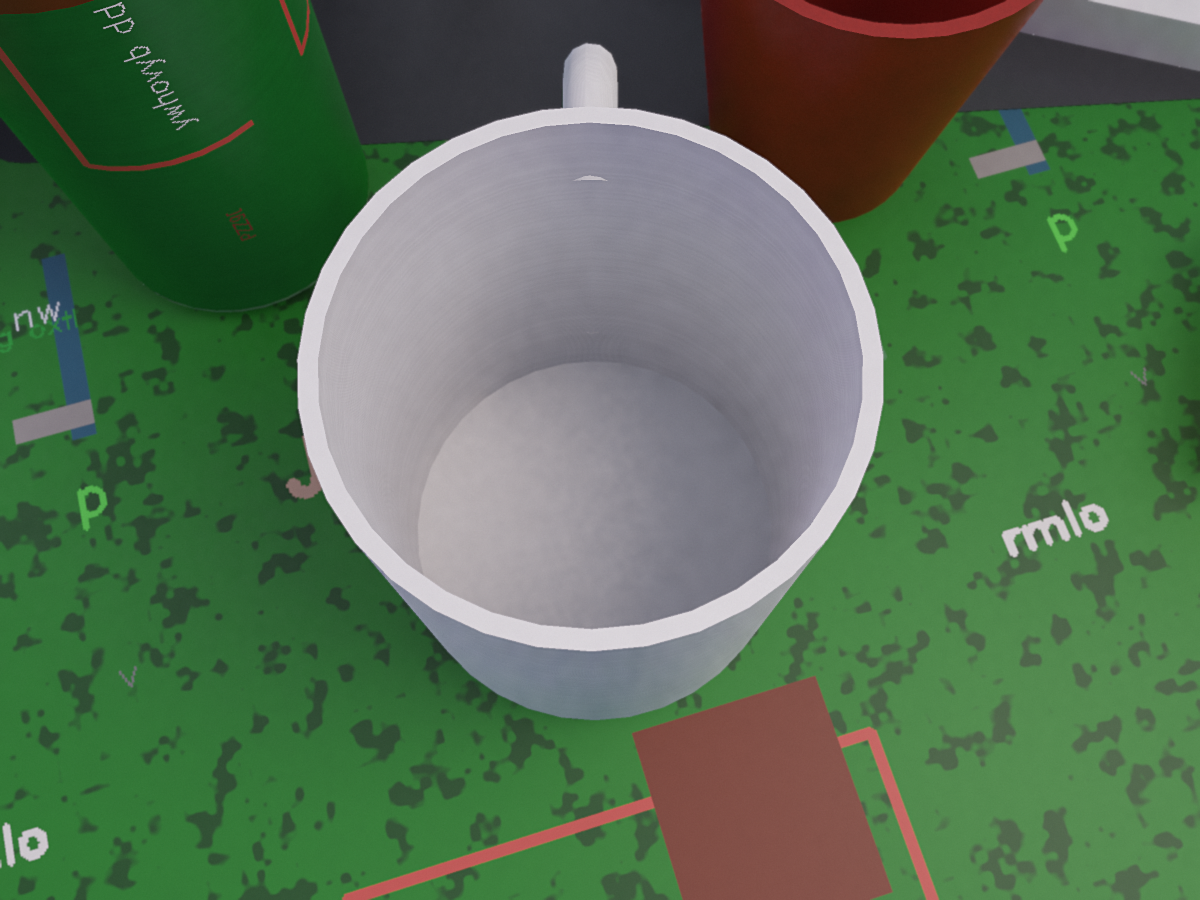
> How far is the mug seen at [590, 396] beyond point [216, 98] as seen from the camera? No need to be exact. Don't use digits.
sixty-three millimetres
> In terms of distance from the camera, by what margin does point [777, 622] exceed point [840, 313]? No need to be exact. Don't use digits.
eighty-two millimetres
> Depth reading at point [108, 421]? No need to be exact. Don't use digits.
two hundred eighty millimetres
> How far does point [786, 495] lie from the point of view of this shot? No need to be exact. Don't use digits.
two hundred forty-five millimetres
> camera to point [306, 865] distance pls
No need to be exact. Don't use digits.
two hundred forty-eight millimetres
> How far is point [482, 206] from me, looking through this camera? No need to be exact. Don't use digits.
two hundred one millimetres
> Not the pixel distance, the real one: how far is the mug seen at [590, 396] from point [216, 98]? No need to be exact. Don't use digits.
one hundred seven millimetres
